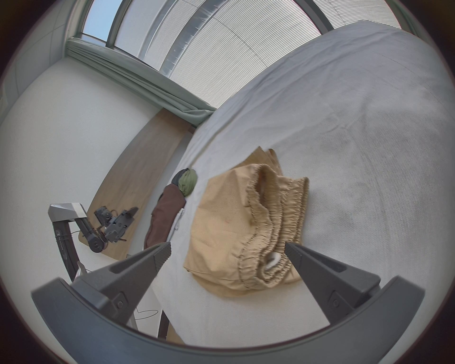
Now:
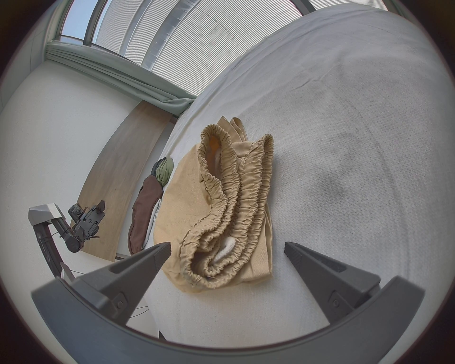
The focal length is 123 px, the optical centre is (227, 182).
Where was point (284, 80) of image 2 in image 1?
[313, 118]
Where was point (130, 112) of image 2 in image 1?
[151, 119]
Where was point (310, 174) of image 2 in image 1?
[332, 210]
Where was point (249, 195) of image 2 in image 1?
[290, 222]
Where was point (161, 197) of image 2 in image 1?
[183, 207]
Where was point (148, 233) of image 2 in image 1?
[168, 239]
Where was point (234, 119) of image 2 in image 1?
[269, 151]
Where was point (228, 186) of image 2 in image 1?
[272, 214]
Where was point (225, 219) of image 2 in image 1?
[272, 239]
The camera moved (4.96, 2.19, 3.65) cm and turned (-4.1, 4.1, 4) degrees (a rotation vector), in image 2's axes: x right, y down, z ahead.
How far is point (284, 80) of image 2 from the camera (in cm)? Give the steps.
In image 1: (313, 118)
Lens distortion: too large to triangulate
Estimated depth: about 15.7 cm
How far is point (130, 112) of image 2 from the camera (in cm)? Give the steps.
In image 1: (151, 119)
Lens distortion: too large to triangulate
Estimated depth: about 92.6 cm
